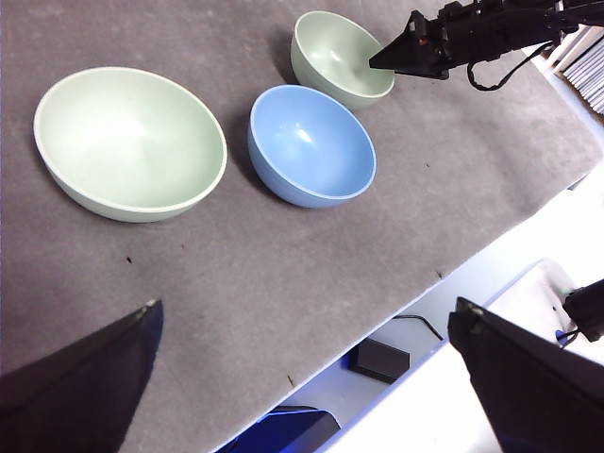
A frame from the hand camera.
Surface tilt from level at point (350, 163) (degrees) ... 57
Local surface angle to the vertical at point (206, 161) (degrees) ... 31
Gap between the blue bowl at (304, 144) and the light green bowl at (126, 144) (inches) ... 0.9
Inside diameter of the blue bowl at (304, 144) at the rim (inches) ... 5.3
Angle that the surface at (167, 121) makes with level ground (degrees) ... 58
